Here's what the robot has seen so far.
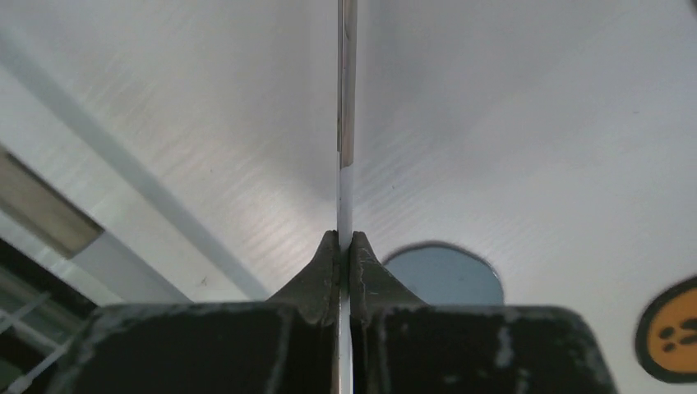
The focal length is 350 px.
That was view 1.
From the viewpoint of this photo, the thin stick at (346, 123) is 15 centimetres away.
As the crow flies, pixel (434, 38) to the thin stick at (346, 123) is 5 centimetres.
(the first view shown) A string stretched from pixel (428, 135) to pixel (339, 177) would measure 4 centimetres.
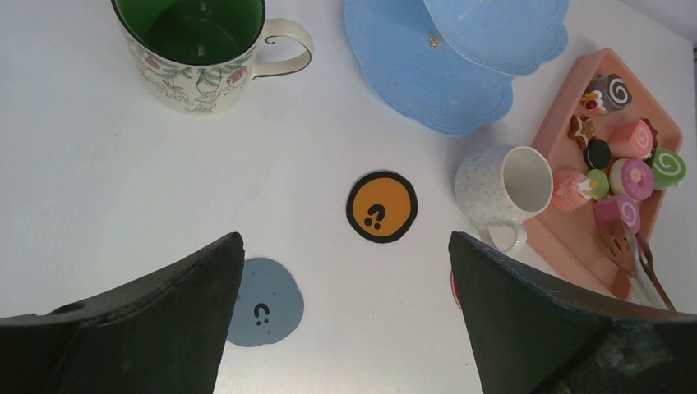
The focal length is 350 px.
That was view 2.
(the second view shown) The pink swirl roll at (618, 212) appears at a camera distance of 50 centimetres.
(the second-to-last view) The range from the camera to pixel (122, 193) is 16 centimetres.
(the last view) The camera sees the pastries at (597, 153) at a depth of 52 centimetres.
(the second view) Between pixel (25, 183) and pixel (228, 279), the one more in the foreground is pixel (228, 279).
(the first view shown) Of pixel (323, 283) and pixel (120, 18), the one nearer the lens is pixel (323, 283).
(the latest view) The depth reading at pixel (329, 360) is 36 centimetres.
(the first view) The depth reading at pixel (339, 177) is 16 centimetres.
